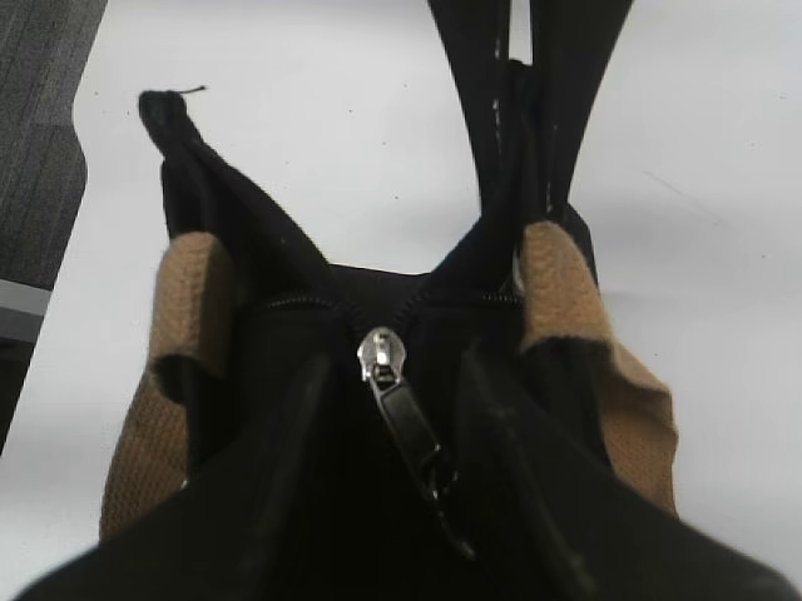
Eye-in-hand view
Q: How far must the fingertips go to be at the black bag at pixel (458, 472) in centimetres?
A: I estimate 1.7 cm.
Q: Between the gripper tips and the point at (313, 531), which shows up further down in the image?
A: The point at (313, 531) is further down in the image.
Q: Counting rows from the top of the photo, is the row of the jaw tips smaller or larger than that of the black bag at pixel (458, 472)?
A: The row number is smaller for the jaw tips.
